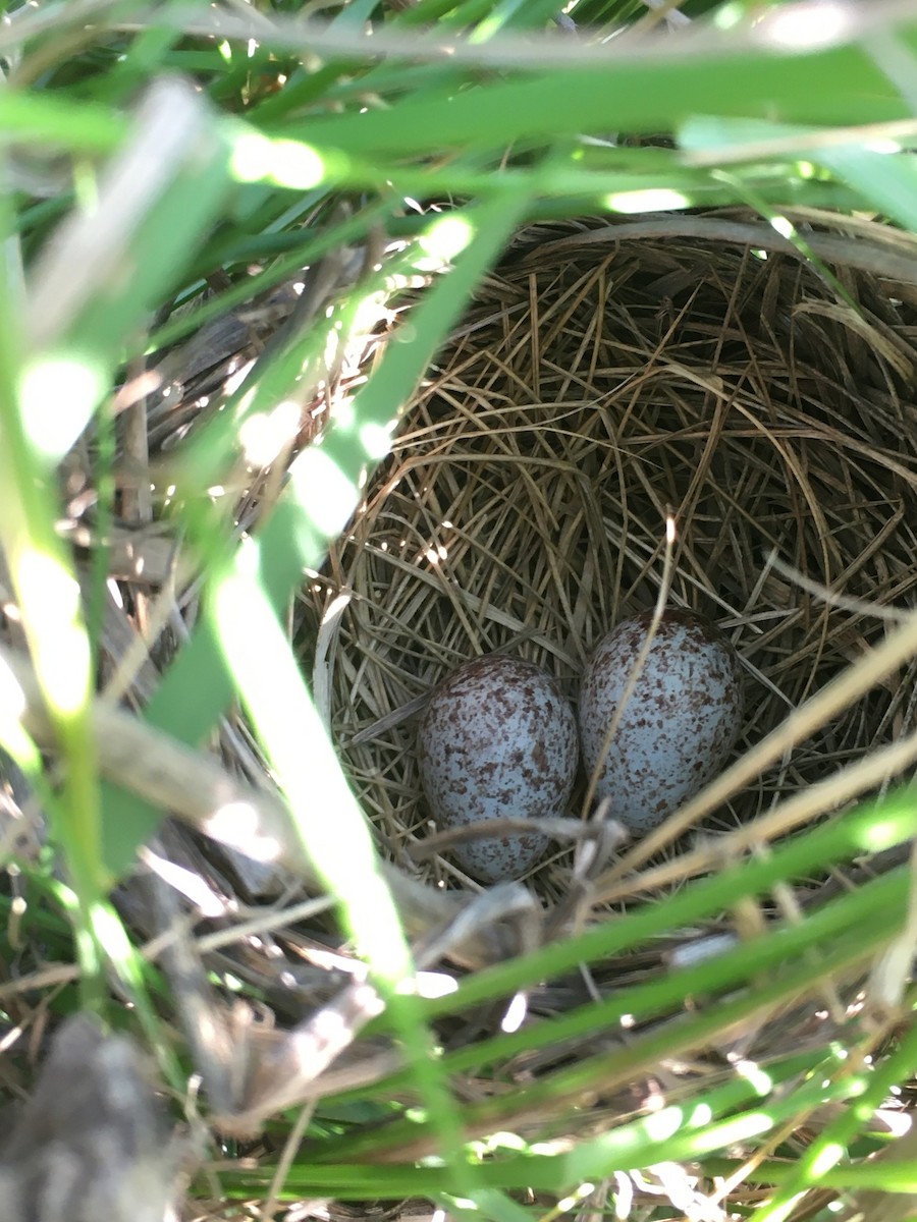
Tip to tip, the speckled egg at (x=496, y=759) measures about 20mm.
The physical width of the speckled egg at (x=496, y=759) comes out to 13mm.
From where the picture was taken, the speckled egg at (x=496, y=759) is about 127mm away.
